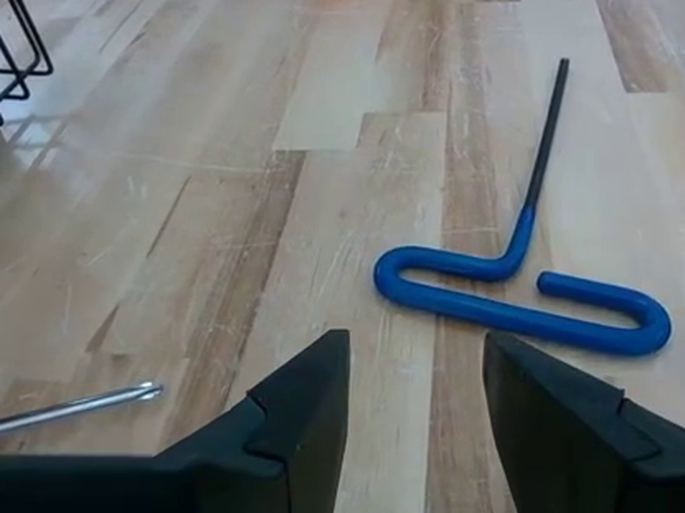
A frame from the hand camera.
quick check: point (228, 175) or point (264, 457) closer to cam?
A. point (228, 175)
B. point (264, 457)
B.
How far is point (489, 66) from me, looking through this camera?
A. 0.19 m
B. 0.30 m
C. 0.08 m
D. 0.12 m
B.
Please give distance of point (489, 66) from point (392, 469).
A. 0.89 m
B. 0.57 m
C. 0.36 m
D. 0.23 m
D.
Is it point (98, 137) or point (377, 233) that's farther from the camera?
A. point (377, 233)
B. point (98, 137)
B.
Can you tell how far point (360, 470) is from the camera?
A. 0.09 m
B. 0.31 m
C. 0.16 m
C.
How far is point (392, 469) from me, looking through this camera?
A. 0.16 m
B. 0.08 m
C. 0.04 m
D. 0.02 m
A.
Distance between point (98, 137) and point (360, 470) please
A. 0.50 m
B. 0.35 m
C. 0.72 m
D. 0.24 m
D.
